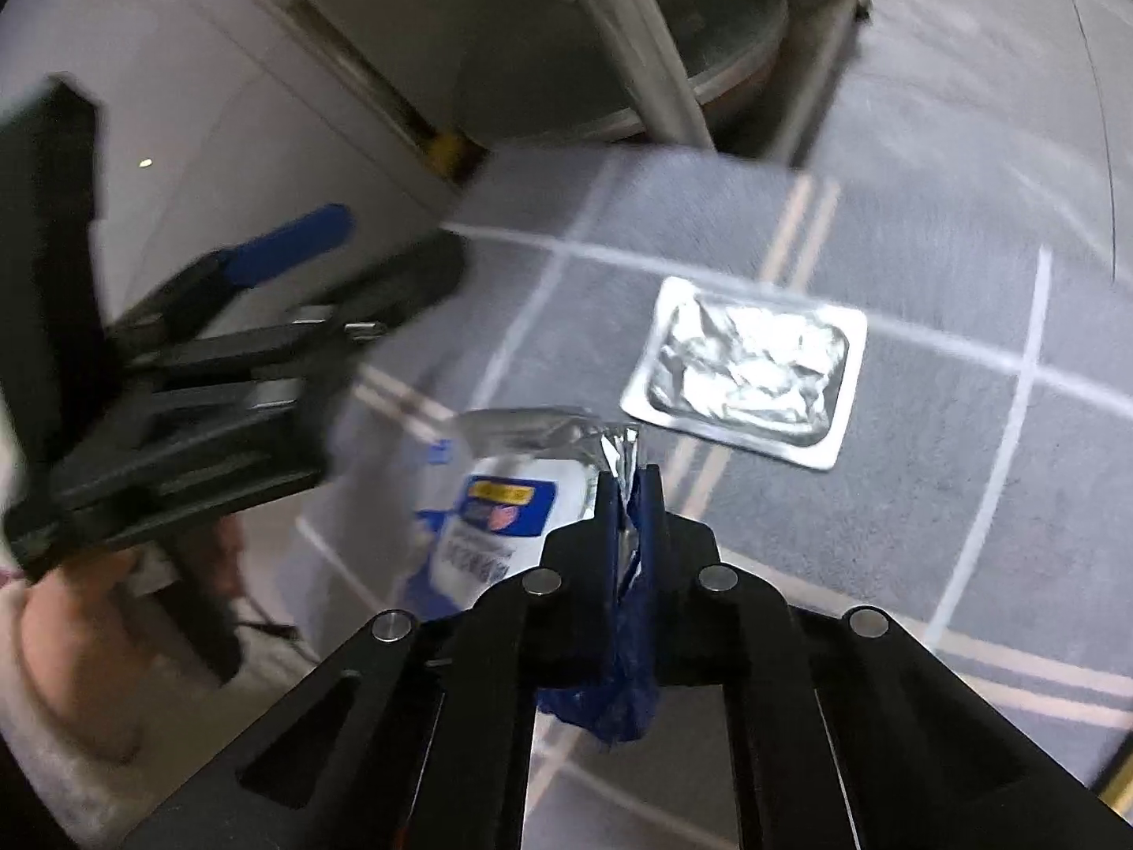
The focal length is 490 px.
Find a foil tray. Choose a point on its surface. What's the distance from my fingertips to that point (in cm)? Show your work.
Where the fingertips would meet: pixel (635, 500), depth: about 12.9 cm
Foil tray: pixel (753, 374), depth: about 20.1 cm
Ahead = object depth - fingertip depth = 20.1 - 12.9 = 7.2 cm
Right of the fingertips: about 5.0 cm
Down from the fingertips: about -3.3 cm
Total distance = sqrt(ahead^2 + right^2 + down^2) = sqrt(7.2^2 + 5.0^2 + (-3.3)^2) = 9.4 cm
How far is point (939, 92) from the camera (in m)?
0.469
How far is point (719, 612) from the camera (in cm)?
7.3
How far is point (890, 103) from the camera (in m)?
0.491
